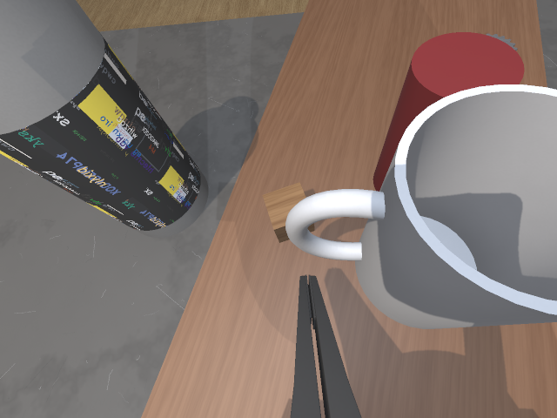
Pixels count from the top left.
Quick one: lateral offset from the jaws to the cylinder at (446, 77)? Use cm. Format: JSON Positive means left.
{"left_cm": -5.1}
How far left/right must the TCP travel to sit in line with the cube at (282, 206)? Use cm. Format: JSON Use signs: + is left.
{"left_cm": 1.2}
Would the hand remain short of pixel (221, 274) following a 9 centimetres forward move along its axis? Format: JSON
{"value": false}
